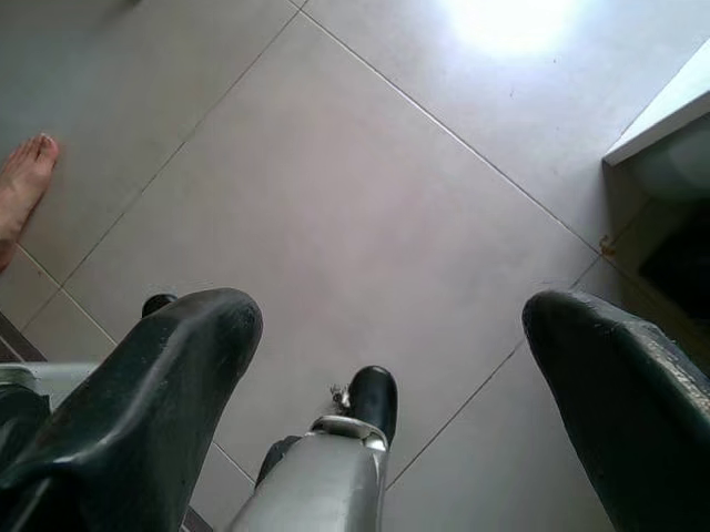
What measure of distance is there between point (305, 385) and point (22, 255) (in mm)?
516

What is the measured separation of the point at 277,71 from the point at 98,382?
2.434ft

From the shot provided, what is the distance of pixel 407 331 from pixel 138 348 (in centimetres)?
63.7

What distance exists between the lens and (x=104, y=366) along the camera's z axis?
66mm

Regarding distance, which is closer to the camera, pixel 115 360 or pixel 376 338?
pixel 115 360

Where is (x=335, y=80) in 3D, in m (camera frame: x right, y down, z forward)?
(-0.032, -0.293, 0.712)

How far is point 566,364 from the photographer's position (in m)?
0.09

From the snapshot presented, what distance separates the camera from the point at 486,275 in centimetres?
68.1

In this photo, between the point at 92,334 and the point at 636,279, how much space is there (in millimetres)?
852

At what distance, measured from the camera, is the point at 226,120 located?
72.5 centimetres

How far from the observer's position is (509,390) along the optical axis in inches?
26.56

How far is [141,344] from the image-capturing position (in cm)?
6.8

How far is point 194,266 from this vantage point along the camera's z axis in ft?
2.35

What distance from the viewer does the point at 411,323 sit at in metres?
0.69

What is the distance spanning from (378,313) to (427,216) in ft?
0.54

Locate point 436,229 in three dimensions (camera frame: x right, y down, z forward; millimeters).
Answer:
(124, -53, 689)

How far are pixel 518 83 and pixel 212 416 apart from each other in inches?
29.02

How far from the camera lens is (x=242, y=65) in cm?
72.8

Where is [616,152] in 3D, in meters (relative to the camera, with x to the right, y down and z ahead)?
(0.374, -0.162, 0.643)

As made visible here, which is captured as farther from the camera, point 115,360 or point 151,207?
point 151,207
